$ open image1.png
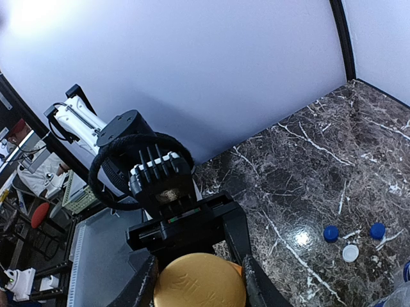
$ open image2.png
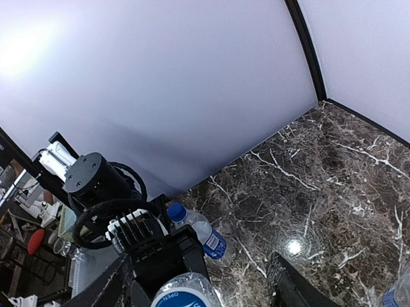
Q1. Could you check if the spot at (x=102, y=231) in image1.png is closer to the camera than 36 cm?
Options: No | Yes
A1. No

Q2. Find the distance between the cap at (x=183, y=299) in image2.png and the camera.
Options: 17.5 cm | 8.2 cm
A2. 8.2 cm

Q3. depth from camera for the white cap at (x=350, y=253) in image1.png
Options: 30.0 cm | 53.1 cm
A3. 30.0 cm

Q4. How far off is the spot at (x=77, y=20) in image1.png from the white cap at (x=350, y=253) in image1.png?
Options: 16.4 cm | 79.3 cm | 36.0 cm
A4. 79.3 cm

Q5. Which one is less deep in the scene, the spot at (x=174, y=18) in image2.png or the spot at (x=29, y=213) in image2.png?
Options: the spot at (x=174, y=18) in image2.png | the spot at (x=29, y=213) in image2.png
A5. the spot at (x=174, y=18) in image2.png

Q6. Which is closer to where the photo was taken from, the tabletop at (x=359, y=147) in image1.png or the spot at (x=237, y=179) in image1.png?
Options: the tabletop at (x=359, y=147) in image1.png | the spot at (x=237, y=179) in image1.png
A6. the tabletop at (x=359, y=147) in image1.png

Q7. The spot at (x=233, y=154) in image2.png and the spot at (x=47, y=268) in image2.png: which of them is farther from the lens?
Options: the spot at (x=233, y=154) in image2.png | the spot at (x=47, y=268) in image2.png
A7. the spot at (x=47, y=268) in image2.png

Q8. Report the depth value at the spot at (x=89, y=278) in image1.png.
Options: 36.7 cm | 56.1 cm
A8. 56.1 cm

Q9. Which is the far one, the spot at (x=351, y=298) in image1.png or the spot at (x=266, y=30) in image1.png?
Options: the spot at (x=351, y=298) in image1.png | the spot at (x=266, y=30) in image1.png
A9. the spot at (x=266, y=30) in image1.png

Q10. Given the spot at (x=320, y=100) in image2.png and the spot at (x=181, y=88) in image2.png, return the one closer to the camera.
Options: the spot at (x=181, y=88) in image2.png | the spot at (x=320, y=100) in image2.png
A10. the spot at (x=181, y=88) in image2.png

